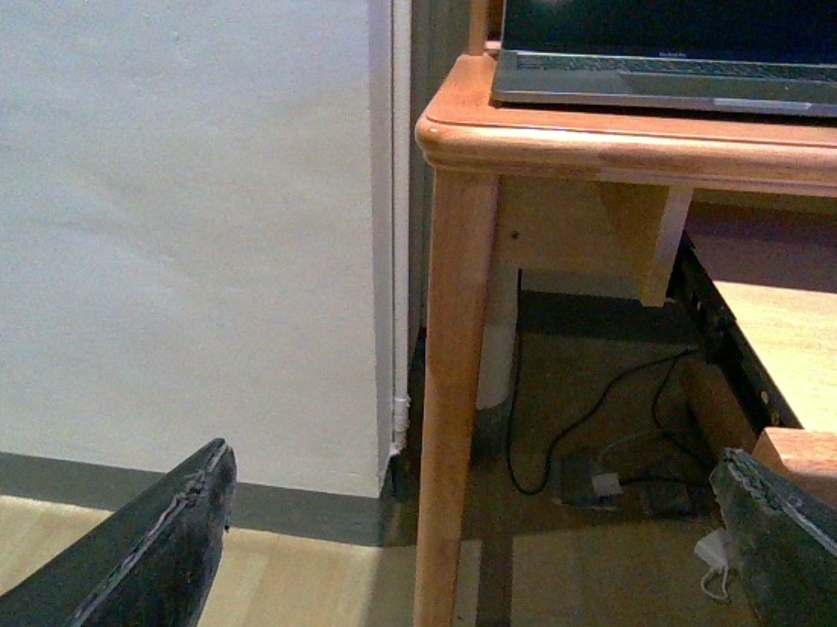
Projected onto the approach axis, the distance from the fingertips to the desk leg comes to 27.4 centimetres.
